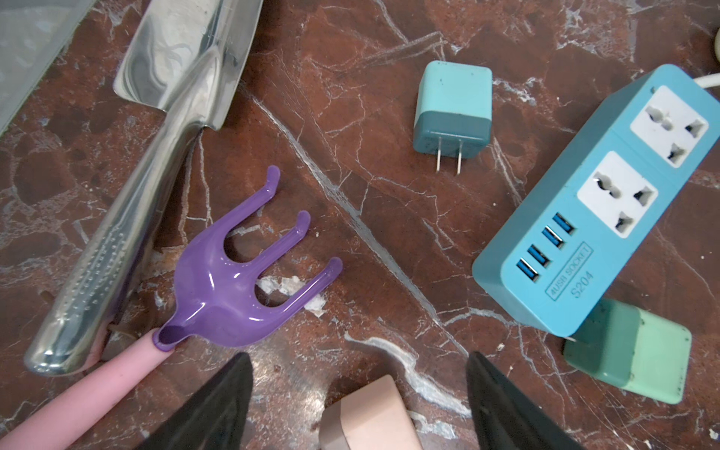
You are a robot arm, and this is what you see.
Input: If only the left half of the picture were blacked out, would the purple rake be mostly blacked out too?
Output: yes
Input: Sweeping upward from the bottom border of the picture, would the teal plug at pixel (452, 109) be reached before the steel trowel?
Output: no
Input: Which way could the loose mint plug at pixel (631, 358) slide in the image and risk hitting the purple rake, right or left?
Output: left
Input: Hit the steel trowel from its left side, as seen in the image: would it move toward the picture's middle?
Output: yes
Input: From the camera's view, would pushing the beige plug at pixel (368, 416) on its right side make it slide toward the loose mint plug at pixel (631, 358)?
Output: no
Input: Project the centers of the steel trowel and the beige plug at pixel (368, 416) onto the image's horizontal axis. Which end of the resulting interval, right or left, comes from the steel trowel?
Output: left
